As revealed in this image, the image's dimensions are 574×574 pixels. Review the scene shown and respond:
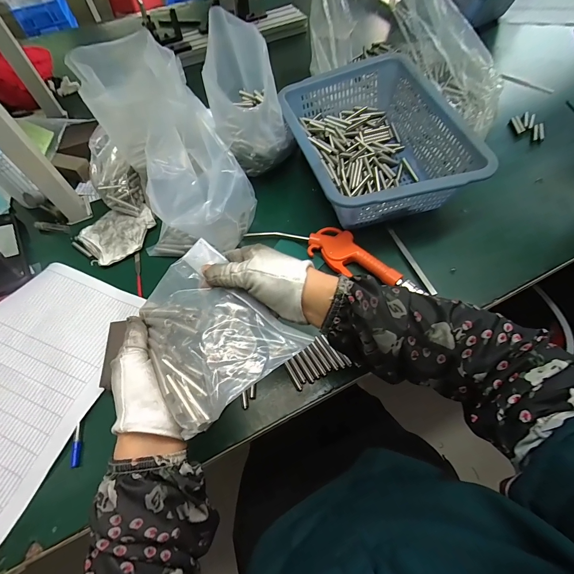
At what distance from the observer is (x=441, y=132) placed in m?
0.46

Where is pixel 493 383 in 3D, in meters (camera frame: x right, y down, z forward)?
(0.165, 0.077, 0.243)

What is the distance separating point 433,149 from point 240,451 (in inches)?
23.56

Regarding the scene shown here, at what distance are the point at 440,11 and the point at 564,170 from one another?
435 millimetres

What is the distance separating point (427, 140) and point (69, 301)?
59.3 cm

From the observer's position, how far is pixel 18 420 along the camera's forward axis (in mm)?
351

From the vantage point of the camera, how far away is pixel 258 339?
0.26 m

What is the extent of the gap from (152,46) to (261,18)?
0.66 metres

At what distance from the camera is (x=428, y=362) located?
0.833ft

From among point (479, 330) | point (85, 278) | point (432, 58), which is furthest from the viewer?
point (432, 58)

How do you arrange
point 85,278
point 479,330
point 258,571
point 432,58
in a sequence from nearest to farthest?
point 479,330 < point 258,571 < point 85,278 < point 432,58

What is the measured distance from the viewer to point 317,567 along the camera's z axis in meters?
0.26

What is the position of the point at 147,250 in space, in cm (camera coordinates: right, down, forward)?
(-21.7, -5.6, 47.4)

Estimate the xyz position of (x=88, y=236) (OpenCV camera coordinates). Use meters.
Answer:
(-0.322, -0.081, 0.491)

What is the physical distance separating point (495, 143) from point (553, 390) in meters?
0.61

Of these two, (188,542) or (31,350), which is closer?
(188,542)

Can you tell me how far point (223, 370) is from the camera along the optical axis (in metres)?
0.24

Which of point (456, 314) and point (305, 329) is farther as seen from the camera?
point (305, 329)

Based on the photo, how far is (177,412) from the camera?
24.5cm

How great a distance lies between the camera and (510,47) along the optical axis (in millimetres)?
988

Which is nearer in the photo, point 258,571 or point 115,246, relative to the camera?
point 258,571

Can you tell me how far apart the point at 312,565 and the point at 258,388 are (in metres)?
0.17

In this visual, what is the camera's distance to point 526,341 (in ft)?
0.79
